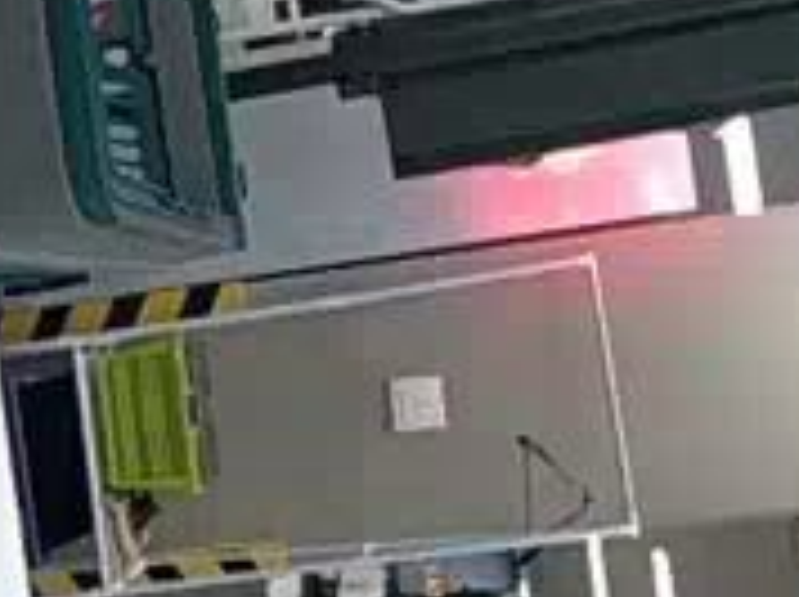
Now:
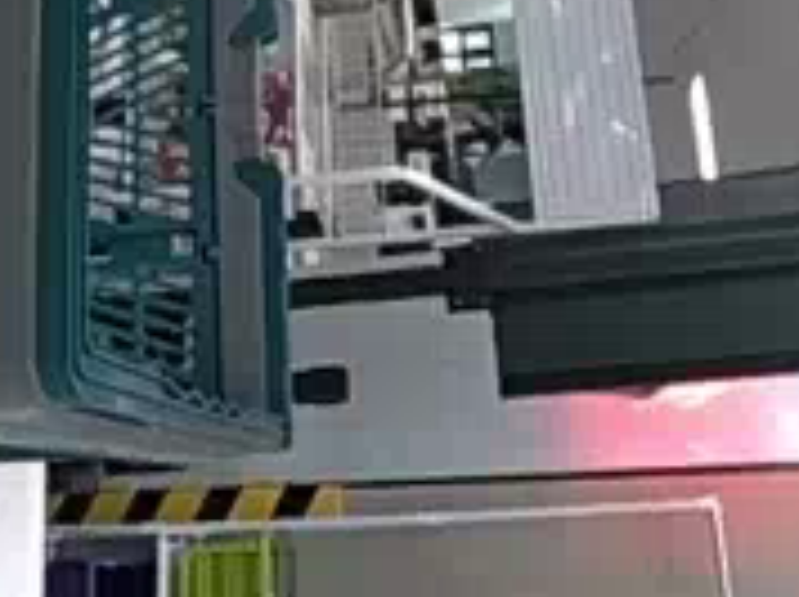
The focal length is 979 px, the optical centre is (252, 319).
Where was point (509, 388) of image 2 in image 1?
[402, 170]
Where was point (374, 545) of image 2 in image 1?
[280, 333]
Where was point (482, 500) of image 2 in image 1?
[378, 280]
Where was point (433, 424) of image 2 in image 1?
[326, 212]
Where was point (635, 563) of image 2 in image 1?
[521, 322]
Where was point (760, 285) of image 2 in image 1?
[634, 48]
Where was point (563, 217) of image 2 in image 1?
out of view
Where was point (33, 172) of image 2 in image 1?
[37, 0]
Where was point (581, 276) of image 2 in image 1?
[466, 53]
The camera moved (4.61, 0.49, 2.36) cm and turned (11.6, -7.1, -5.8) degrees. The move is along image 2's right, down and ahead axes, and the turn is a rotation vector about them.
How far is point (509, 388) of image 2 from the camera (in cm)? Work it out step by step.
In image 1: (402, 170)
Lens distortion: small
Corrected for the turn = (402, 170) rotated by (-11.6, 7.1, 5.8) degrees = (532, 390)
Parallax in x = 532 − 509 = 23 px
Pixels from centre = 532 − 252 = 280 px
Depth = (focal length × move right − pixels from centre × move ahead) / parallax = (979 × 4.61 − 280 × 2.36) / 23 = (4513.19 − 660.8) / 23 = 3852.39 / 23 = 167.5 cm
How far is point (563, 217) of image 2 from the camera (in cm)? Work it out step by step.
In image 1: out of view, so can't triangulate
Estimated depth ≈ 159.0 cm
